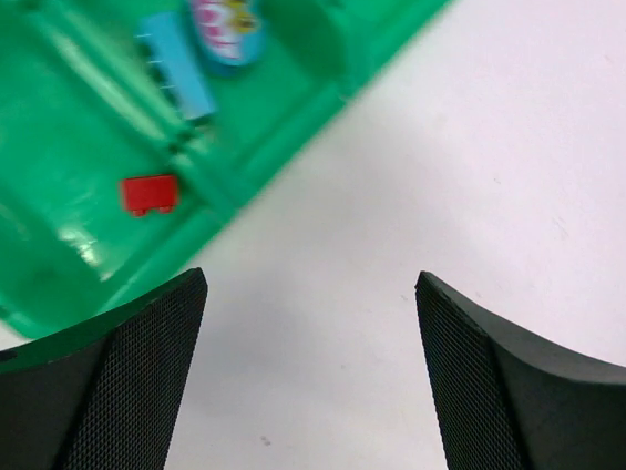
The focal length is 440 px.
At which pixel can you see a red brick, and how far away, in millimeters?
(150, 193), 265 millimeters

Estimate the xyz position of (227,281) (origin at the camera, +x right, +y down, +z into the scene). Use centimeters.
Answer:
(-6.2, 3.4, 32.1)

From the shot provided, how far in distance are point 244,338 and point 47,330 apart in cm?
14.0

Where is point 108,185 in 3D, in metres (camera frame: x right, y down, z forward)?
(-0.134, -0.032, 0.286)

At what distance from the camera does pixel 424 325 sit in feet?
0.454

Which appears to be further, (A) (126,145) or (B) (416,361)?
(B) (416,361)

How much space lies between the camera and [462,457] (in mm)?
102

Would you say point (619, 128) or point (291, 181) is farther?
point (619, 128)

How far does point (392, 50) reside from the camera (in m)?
0.298

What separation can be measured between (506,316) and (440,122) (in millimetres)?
195

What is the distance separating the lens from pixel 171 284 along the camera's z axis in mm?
128

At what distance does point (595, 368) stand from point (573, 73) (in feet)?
1.385

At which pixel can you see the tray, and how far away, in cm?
(40, 123), 27.1 cm

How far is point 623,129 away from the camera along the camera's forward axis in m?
0.426

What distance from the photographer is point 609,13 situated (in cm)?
40.3

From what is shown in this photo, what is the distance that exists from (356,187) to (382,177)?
0.025 metres

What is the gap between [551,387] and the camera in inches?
2.48

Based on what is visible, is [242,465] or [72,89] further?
[242,465]

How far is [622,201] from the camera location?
0.437 meters

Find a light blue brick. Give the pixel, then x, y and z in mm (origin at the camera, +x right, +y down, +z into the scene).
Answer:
[176,64], at (-82, -102, 259)
